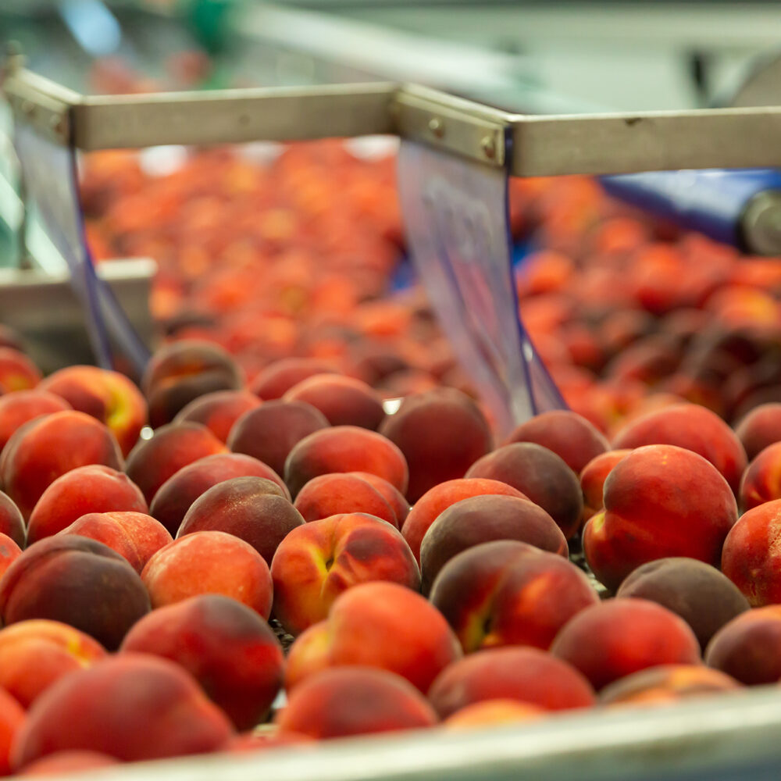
Comparing the blue plastic strip curtain at (473, 278) and the red peach at (123, 714), the smaller distance from the camera belongs to the red peach.
The estimated width of the stainless steel bar at (233, 116) is 3 cm.
At full length, the stainless steel bar at (233, 116) measures close to 20 cm.
The red peach at (123, 714) and the blue plastic strip curtain at (473, 278) sit about 49 cm from each other.
Along its longest axis, the red peach at (123, 714) measures 7 cm.
